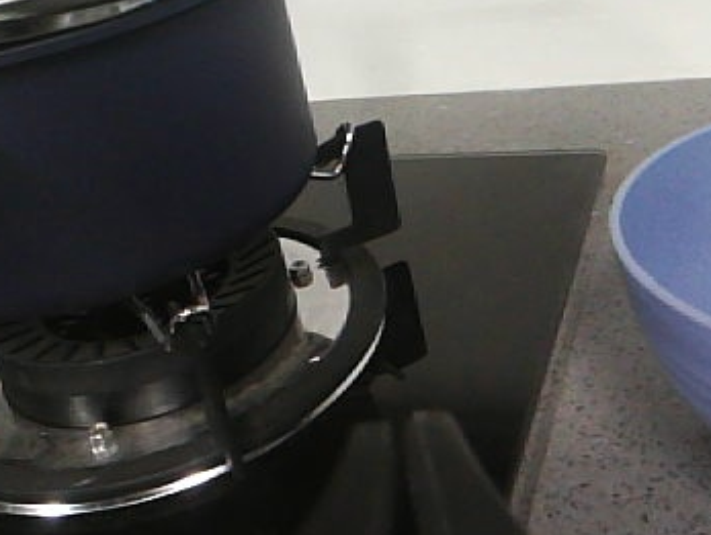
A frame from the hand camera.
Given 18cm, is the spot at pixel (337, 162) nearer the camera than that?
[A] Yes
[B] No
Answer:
[B]
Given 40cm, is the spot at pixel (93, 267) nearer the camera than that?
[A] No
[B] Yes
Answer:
[B]
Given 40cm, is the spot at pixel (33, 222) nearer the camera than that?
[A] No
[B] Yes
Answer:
[B]
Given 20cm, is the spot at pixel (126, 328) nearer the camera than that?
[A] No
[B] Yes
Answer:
[A]
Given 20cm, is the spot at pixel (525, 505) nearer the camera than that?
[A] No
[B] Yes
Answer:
[A]
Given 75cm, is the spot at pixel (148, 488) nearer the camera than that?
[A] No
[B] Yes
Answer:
[B]
